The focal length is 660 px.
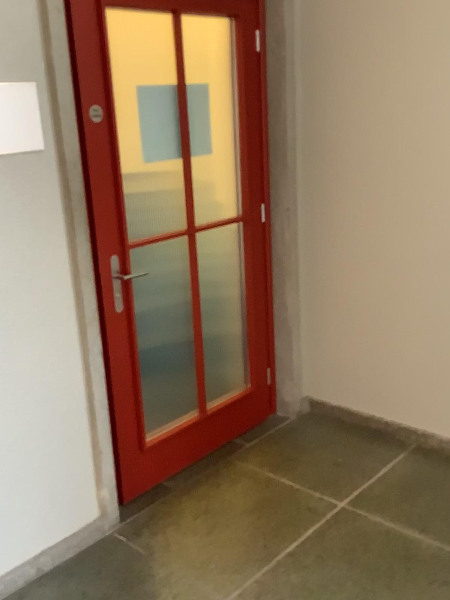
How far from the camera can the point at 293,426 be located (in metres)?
3.49

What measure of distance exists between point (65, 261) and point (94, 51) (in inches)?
29.4

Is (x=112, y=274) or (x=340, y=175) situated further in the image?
(x=340, y=175)

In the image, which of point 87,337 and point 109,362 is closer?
point 87,337

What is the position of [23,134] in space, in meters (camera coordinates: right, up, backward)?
(-0.66, 0.54, -2.15)

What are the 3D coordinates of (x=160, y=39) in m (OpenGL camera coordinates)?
(-0.26, 1.06, -2.68)

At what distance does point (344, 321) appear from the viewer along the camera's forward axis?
3393 mm

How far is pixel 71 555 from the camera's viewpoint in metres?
2.48

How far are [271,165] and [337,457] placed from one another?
1.45 m

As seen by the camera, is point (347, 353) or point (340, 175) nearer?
point (340, 175)

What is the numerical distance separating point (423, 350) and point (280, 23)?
1.67 metres

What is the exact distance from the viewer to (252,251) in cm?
326

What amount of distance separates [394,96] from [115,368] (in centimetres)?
168

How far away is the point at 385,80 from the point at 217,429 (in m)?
1.78

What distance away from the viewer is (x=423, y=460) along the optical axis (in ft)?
10.0

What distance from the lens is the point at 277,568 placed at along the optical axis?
237 centimetres

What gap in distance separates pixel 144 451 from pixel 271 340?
0.94 m

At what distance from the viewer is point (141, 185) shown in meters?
2.68

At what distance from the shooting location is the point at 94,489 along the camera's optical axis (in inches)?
102

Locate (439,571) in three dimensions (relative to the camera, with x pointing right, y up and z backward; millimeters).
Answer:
(744, -945, -2329)

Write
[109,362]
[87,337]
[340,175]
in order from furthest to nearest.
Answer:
[340,175] → [109,362] → [87,337]

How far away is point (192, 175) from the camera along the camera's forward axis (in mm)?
3328

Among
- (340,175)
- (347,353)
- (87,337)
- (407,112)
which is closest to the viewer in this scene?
(87,337)
